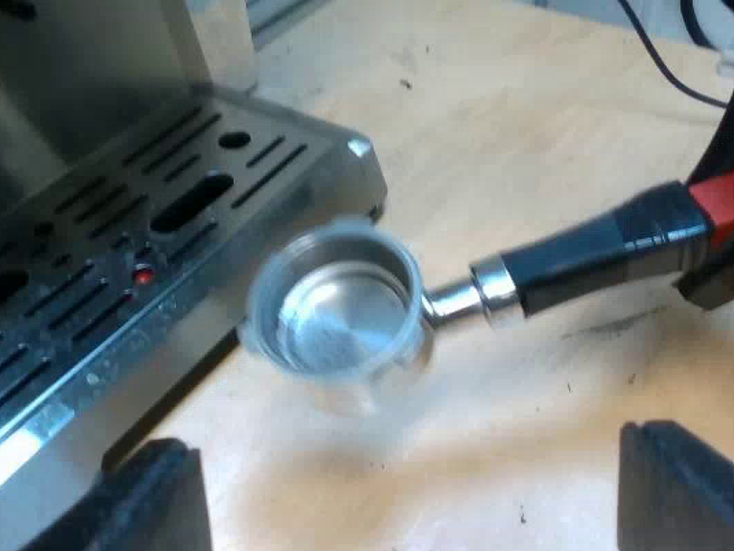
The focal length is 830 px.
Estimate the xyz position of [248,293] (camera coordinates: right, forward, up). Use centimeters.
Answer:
(-6.1, 42.8, -0.9)

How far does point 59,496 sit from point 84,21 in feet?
0.797

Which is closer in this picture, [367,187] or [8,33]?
[8,33]

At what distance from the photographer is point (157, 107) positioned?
0.510 m

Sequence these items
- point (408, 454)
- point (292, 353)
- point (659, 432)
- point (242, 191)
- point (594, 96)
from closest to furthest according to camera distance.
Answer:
point (659, 432), point (292, 353), point (408, 454), point (242, 191), point (594, 96)

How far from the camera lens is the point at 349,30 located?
0.697 metres

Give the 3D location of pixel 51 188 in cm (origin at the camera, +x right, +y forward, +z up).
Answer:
(-17.0, 46.0, 4.6)

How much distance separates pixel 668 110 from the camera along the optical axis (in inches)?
23.16

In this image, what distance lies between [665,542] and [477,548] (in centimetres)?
26.4

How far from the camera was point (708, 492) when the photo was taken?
9.1cm

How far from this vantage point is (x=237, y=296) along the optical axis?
0.421 meters

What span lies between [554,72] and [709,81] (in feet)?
0.366

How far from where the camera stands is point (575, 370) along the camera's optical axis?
0.420 meters

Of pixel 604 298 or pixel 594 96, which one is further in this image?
pixel 594 96

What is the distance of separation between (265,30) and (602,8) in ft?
2.595

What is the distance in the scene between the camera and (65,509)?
357 millimetres

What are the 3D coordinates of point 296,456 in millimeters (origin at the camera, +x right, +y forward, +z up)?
(-33, 391, -86)

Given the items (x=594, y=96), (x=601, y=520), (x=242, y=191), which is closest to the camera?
(x=601, y=520)

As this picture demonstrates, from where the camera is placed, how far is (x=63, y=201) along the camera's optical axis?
0.452 m

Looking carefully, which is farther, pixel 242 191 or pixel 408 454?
pixel 242 191

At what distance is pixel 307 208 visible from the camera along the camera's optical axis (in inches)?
17.74

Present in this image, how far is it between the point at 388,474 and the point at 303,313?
0.111m

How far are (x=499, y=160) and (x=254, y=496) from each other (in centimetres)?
28.8
